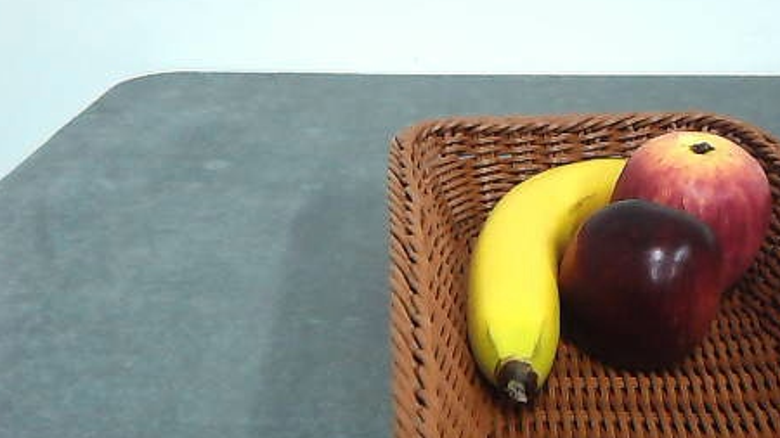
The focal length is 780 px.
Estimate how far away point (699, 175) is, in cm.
33.4
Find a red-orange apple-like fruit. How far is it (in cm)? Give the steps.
Position in the image: (694, 172)
Edges: (643, 145), (761, 241)
Apparent span = √((761 - 643)² + (241 - 145)²) = 152 px
True span ≈ 6.7 cm
Depth = focal length · true span / apparent span = 780 · 6.7 / 152 = 34.4 cm
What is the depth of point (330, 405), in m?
0.323
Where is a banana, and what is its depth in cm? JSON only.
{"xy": [536, 219], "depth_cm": 35.5}
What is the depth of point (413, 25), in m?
0.695
